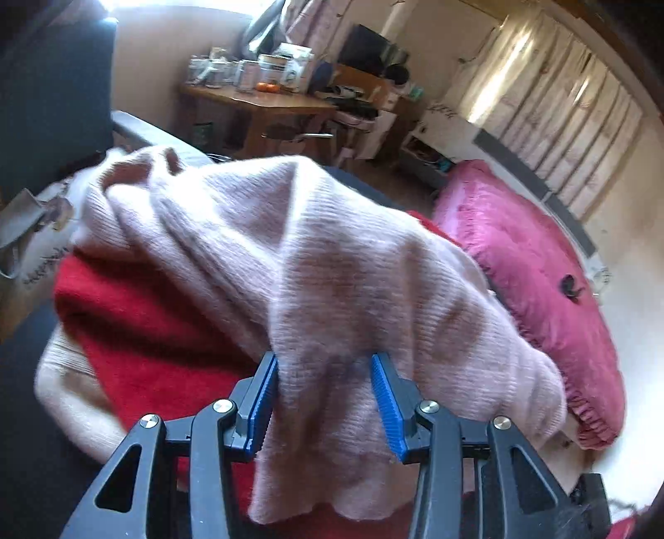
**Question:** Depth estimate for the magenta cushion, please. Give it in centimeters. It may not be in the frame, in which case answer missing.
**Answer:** 69.1

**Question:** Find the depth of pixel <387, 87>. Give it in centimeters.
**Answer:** 131.3

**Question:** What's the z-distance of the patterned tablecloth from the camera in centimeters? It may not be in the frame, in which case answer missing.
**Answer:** missing

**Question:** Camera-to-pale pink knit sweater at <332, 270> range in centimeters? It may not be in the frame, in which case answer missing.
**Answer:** 10.8

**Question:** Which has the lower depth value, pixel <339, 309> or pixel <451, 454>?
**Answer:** pixel <451, 454>

